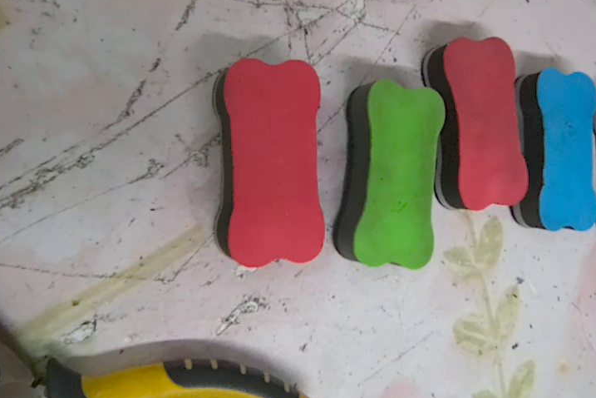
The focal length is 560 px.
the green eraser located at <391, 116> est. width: 37mm
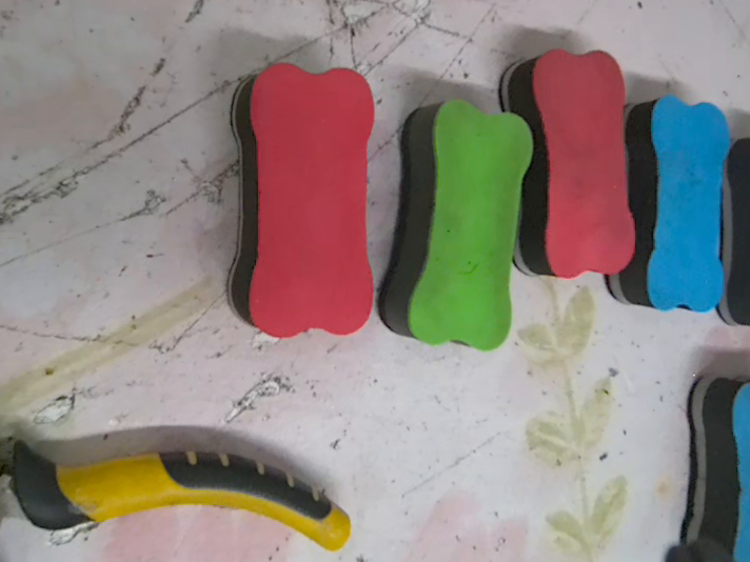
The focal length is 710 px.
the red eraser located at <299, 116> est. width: 36mm
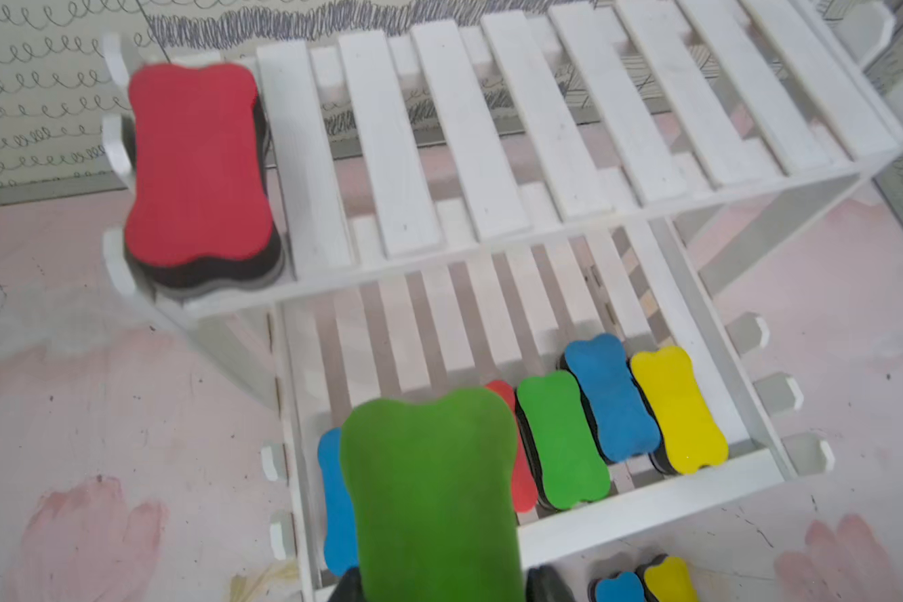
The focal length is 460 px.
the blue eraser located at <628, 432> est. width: 31mm
